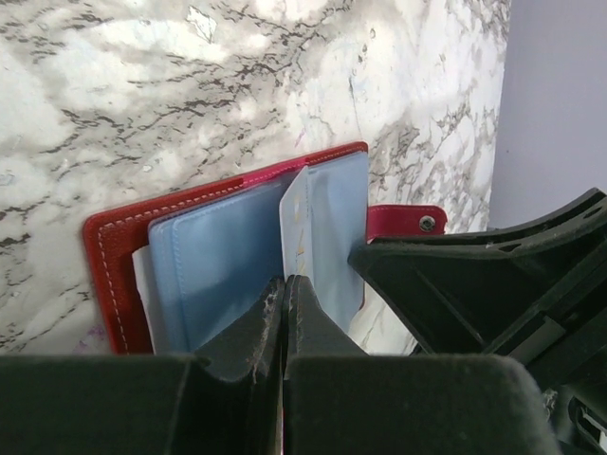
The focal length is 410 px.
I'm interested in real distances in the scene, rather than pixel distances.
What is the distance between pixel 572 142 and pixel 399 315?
470 millimetres

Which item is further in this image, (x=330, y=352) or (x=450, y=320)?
(x=450, y=320)

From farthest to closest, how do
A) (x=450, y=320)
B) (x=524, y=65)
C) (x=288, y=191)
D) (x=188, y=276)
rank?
(x=524, y=65) > (x=450, y=320) > (x=288, y=191) > (x=188, y=276)

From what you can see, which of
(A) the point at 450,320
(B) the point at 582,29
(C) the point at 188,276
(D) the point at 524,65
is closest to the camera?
(C) the point at 188,276

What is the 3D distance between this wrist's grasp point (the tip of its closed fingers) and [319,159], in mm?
70

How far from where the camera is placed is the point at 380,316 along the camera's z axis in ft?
0.988

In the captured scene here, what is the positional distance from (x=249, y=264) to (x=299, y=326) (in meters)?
0.068

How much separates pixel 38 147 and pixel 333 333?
8.2 centimetres

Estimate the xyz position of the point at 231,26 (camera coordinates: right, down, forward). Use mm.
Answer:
(-24, -69, 140)

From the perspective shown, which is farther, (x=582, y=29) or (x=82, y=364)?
(x=582, y=29)

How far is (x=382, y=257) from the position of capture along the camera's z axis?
20.7 centimetres

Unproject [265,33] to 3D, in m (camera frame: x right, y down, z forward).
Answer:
(-0.014, -0.072, 0.154)

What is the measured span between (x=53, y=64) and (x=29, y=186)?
29 mm

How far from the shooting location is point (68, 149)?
10.4cm

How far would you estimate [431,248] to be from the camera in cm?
19.4

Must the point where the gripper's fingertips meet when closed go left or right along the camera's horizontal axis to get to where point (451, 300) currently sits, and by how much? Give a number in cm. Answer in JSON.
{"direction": "right", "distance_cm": 7.5}

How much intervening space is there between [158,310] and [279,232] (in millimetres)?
61

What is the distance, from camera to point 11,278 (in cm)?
9.8

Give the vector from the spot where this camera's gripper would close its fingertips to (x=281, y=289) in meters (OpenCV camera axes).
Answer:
(-0.002, -0.002, -0.023)

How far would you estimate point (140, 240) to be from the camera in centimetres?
12.2

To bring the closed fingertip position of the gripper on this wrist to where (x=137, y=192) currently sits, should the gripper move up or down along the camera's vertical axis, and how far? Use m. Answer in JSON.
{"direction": "up", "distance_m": 0.031}

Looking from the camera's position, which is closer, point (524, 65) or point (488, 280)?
point (488, 280)

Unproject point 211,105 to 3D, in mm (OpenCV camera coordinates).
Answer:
(-31, -41, 139)

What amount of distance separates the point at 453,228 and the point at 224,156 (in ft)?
1.131

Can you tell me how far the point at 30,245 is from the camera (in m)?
0.100

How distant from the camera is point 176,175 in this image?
5.20 inches

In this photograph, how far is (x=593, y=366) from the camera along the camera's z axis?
6.36 inches
